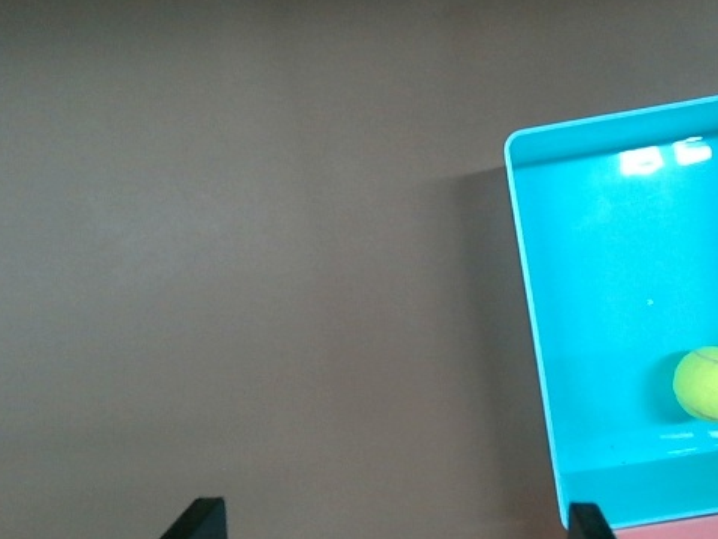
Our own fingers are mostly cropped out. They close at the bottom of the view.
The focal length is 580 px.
<question>Where does the tennis ball at pixel column 712, row 377 sit laterally compared with the fingertips? A rough figure will do. Use a full sentence.</question>
<answer>In the left-right direction, the tennis ball at pixel column 712, row 377 is displaced from the claw by 25 cm right.</answer>
<question>The tennis ball at pixel column 712, row 377: still ahead of the fingertips after they advance 60 cm in the direction they face?</question>
<answer>No.</answer>
